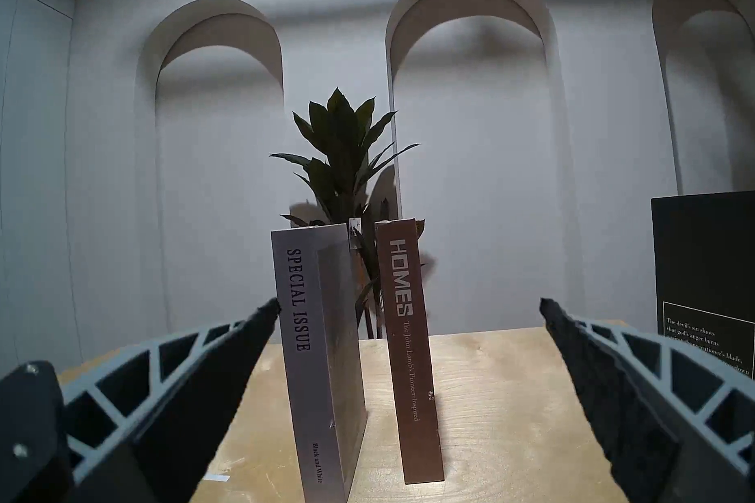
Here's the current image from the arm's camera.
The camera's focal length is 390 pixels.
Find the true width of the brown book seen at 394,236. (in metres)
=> 0.040 m
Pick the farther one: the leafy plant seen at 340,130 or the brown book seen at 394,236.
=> the leafy plant
